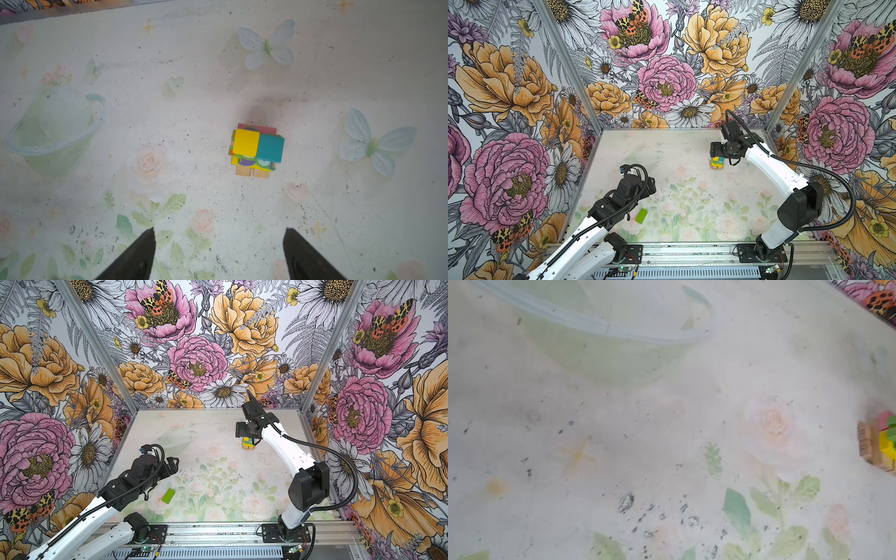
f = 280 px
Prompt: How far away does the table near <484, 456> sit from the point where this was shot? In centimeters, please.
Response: 24.4 centimetres.

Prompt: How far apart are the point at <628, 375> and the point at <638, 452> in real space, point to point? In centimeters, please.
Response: 8.0 centimetres.

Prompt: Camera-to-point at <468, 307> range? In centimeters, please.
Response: 28.0 centimetres.

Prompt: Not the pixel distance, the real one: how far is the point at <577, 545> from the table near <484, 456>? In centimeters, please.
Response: 9.9 centimetres.

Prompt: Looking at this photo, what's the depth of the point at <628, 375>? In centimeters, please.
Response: 31.3 centimetres.

